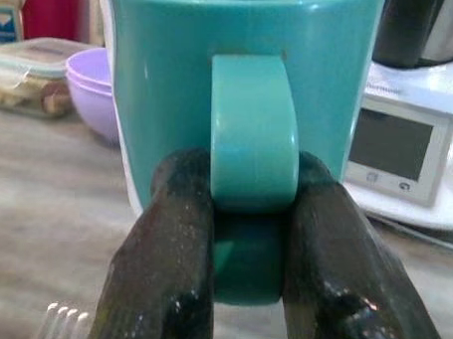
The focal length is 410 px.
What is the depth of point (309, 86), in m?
0.097
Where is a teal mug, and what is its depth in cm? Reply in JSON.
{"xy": [243, 59], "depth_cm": 8.5}
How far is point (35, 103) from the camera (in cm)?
43.4
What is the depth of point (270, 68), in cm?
8.2
